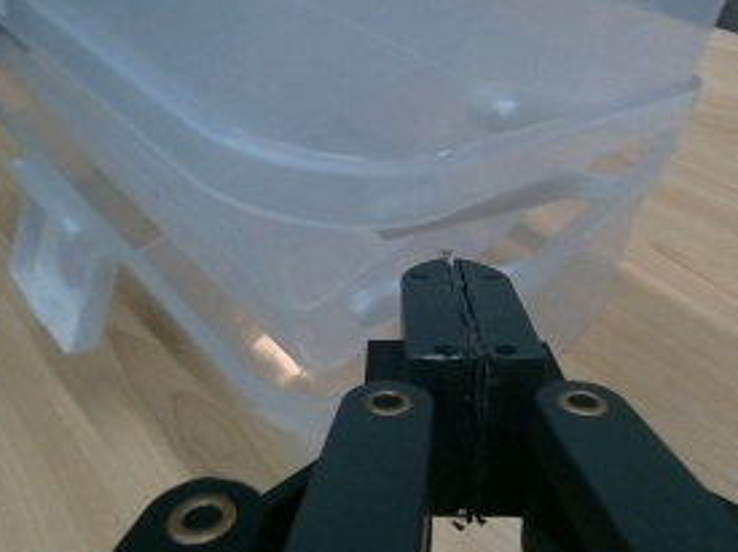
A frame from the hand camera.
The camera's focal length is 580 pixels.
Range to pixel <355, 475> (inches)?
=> 2.4
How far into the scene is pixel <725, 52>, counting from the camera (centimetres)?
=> 41.2
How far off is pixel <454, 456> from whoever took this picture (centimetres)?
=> 8.3
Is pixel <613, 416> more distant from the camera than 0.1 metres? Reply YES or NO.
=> NO
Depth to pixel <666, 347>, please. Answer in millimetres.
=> 261
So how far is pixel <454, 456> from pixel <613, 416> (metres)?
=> 0.024
